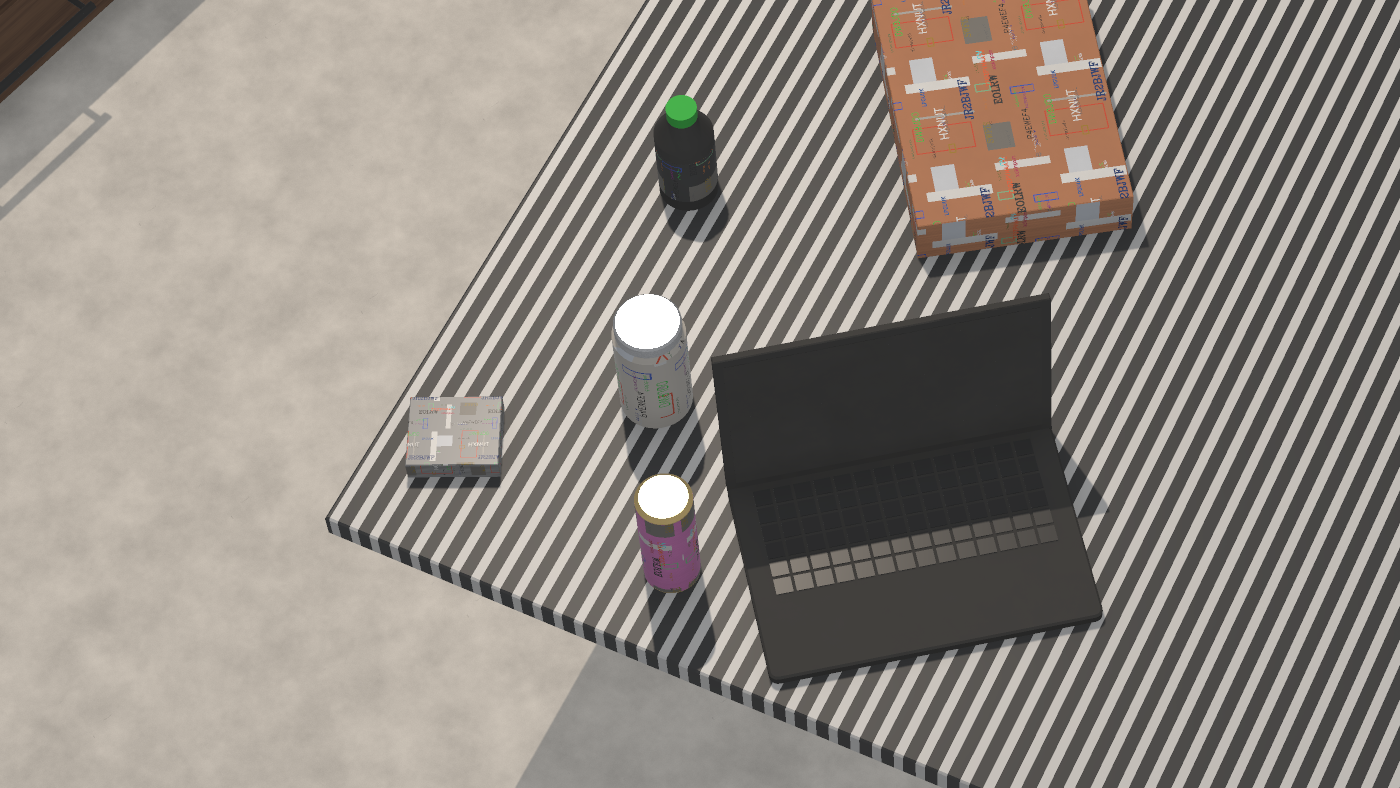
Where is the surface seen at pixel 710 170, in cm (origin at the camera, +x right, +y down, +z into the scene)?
(1.0, -21.6, 364.7)

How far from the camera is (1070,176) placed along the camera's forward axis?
361.4 cm

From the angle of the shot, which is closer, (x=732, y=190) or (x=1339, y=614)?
(x=1339, y=614)

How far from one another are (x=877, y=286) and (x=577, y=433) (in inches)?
12.83

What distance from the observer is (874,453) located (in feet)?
11.476

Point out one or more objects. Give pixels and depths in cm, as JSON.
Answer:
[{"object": "box", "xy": [455, 437], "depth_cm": 353.4}, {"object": "jar", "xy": [652, 361], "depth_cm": 345.2}]

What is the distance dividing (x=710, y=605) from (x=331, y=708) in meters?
0.783

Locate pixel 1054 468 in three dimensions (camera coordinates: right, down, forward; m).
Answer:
(0.328, 0.069, 3.494)

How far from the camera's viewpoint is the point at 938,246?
3.626 metres

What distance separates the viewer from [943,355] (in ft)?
11.170

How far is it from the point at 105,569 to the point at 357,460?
306mm

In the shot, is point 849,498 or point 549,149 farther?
point 549,149

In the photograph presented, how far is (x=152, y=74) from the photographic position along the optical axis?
4572 mm

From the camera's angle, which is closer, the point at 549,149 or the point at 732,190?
the point at 732,190

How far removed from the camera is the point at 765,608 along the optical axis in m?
3.433

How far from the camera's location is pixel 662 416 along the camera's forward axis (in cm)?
353.1

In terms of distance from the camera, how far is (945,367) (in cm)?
341.8

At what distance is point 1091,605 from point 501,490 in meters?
0.561
